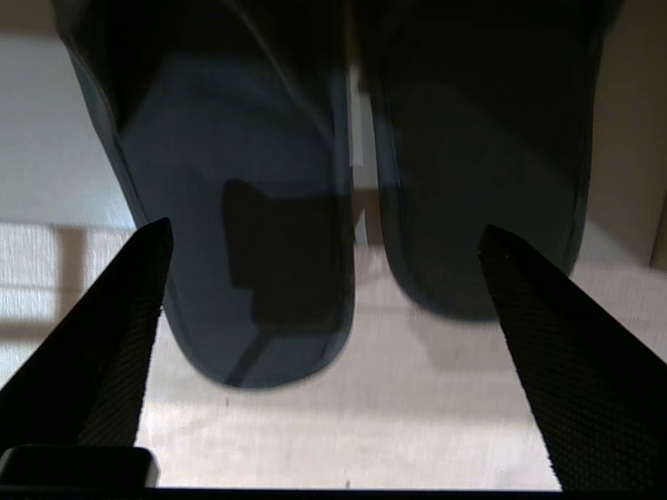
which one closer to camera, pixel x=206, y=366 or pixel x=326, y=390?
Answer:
pixel x=206, y=366
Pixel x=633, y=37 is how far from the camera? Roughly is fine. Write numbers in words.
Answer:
seventeen centimetres
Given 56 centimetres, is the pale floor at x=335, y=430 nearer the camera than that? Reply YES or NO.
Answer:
YES
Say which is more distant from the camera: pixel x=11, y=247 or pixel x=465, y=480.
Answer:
pixel x=465, y=480
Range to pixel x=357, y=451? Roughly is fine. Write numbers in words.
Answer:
twenty-nine centimetres
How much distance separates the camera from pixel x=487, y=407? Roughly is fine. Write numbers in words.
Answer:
twenty-nine centimetres
